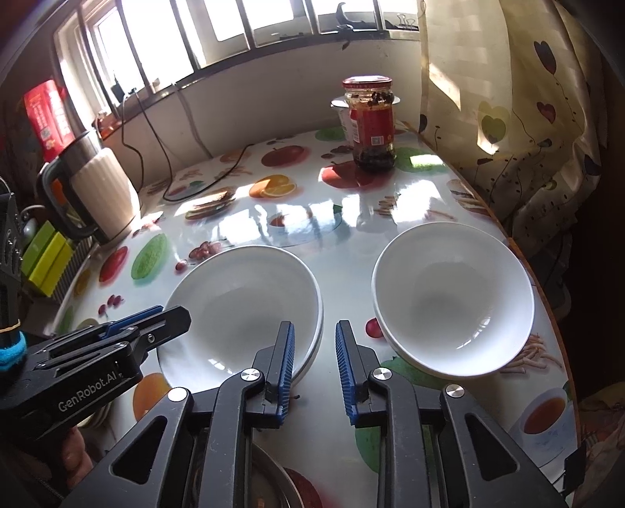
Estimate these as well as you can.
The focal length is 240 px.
Camera-to-point at (467, 125) range?
Answer:
around 31.2 cm
Tell me the distance between the camera and the point at (131, 282).
Answer:
around 28.3 cm
So how far away from us is the point at (181, 349) in this picture?
Answer:
around 13.4 cm
Estimate depth: the point at (408, 266).
Answer:
around 15.6 cm
Does the point at (303, 456) appear closer to the camera than the point at (286, 204) in this picture?
Answer:
yes
How far from the point at (181, 349) is the point at (303, 456)?
Answer:
around 11.2 cm
Depth of the point at (202, 183) from the viewer?
Answer:
around 42.1 cm
How far is the point at (408, 266) away from the point at (131, 282)?
Answer:
around 35.9 cm
